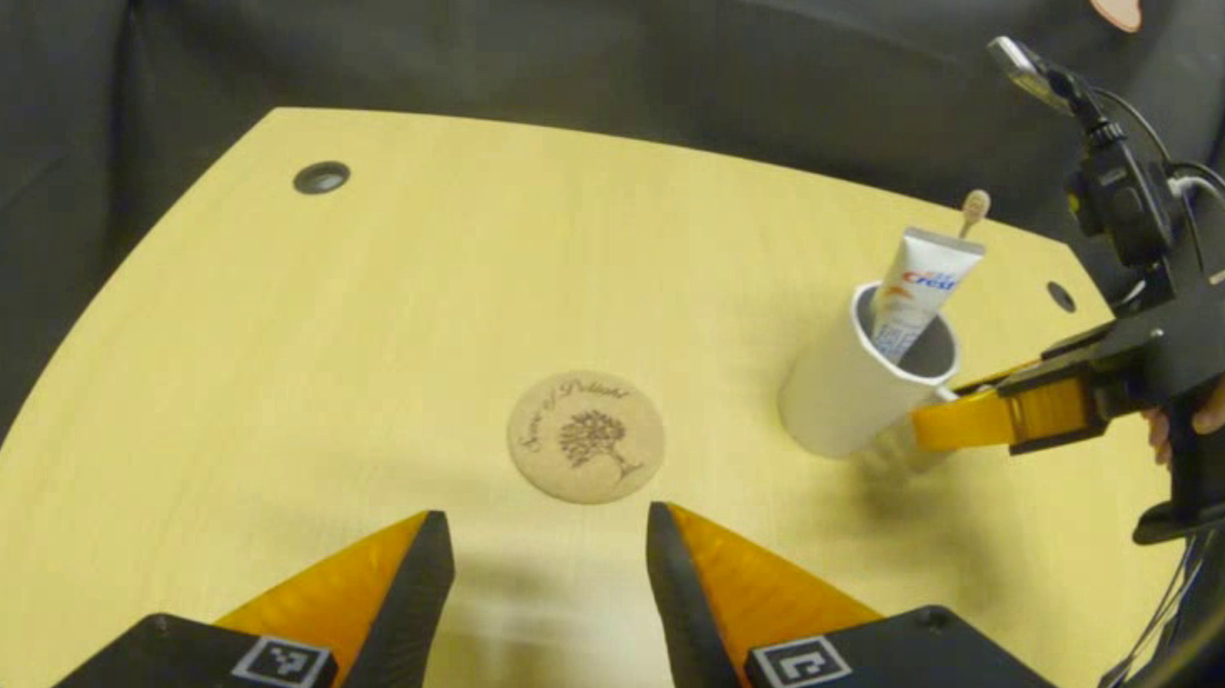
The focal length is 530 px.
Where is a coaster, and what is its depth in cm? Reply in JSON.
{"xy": [589, 435], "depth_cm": 28.4}
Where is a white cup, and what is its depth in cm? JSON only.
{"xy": [848, 393], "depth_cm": 25.6}
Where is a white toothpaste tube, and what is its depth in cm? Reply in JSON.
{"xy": [937, 259], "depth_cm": 20.6}
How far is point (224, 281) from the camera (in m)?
0.343
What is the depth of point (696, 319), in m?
0.369
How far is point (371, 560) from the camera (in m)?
0.111
